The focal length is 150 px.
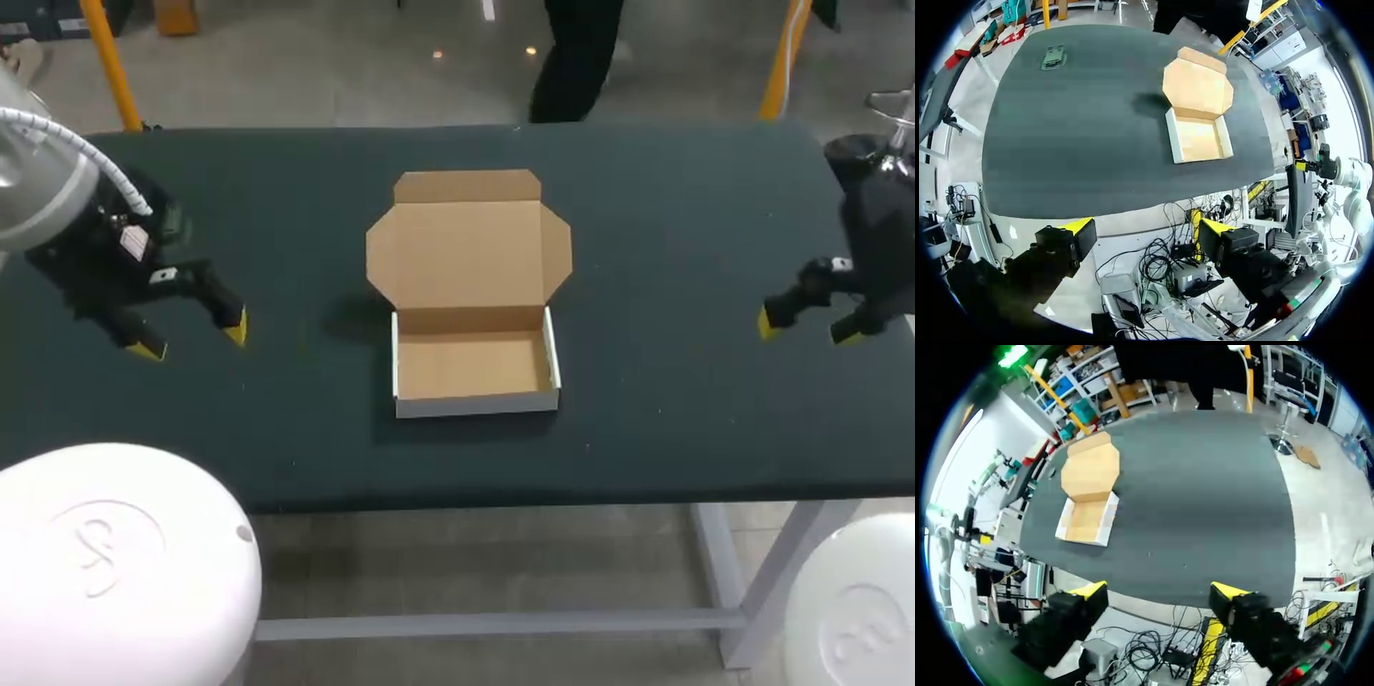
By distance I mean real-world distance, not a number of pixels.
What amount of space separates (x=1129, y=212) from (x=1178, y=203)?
0.411 meters

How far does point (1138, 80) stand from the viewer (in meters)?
0.390

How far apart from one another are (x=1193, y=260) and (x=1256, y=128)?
107.4 centimetres

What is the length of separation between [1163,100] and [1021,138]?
0.401 metres

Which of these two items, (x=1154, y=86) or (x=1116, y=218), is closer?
(x=1154, y=86)

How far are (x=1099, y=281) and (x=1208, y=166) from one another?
1.132 m

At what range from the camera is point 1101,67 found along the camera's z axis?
35.8 centimetres

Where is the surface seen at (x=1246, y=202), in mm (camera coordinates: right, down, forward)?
(1166, 424, 1449)

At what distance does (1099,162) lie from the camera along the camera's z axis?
327 mm

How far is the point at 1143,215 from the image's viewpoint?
3.545 feet

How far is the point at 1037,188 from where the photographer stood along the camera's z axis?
0.270 metres

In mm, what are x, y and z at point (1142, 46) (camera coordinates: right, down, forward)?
(-19, -441, 421)

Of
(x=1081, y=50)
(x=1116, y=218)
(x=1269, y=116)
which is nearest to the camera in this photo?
(x=1081, y=50)

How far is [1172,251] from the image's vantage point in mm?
1015

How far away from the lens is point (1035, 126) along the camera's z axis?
0.282m

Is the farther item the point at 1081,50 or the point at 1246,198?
the point at 1246,198

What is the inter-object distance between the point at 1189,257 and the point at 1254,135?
1044mm

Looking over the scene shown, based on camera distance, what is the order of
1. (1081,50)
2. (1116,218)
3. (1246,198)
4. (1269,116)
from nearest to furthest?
(1081,50) < (1116,218) < (1246,198) < (1269,116)

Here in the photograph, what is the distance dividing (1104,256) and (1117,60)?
1.098 metres

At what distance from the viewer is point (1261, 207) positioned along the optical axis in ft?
4.924

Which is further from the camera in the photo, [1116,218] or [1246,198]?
[1246,198]

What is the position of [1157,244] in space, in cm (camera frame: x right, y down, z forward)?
(7.7, 57.0, 100.3)

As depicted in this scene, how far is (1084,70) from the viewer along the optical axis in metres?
0.341
